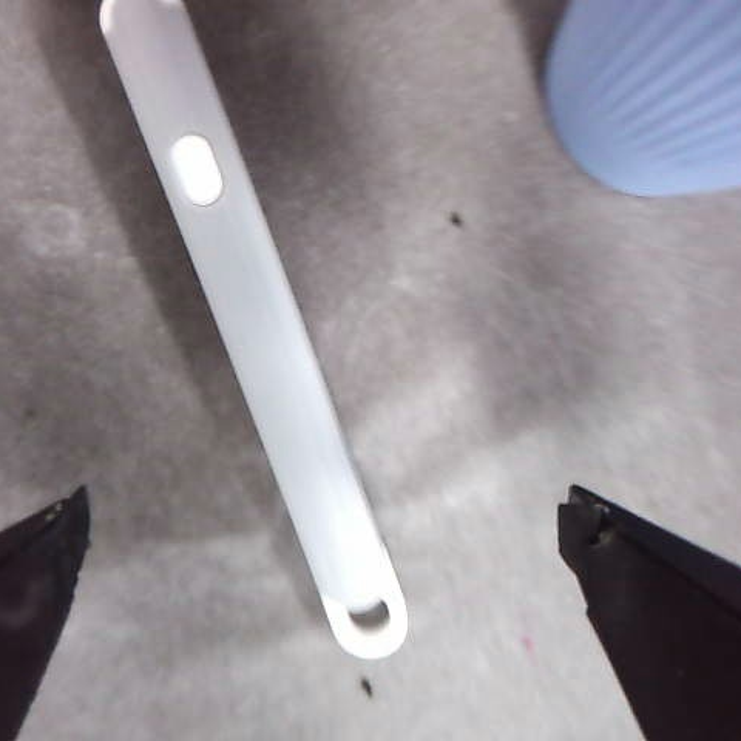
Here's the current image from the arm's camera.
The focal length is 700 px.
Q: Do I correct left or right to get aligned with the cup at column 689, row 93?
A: I'm going with right.
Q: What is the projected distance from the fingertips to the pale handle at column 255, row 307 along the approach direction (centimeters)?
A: About 4.3 centimeters, forward only.
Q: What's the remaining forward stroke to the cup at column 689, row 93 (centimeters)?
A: 1.1 centimeters forward.
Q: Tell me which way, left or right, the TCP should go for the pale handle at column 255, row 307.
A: Left, judging by the image.
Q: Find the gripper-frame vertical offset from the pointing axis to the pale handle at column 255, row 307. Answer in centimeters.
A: It's 2.9 centimeters up in the gripper's frame.
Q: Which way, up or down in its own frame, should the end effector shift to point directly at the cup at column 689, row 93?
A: It's up.
